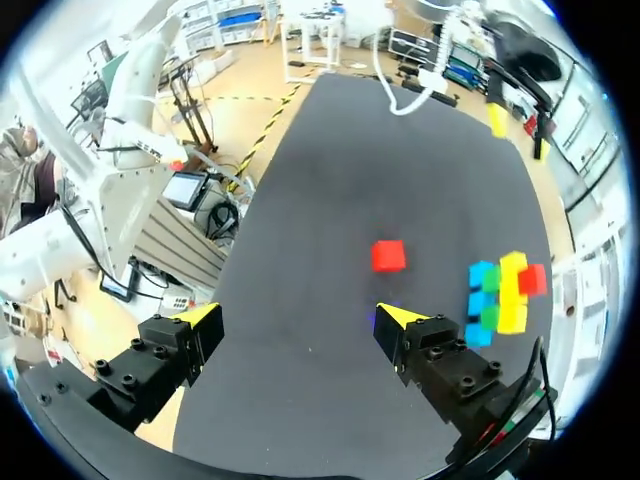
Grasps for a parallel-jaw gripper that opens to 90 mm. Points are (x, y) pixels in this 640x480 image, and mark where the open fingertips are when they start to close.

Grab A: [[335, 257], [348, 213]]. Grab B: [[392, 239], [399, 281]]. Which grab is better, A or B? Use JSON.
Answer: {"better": "B", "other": "misses"}

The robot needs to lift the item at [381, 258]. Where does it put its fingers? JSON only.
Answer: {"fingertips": [[363, 255], [405, 258]]}

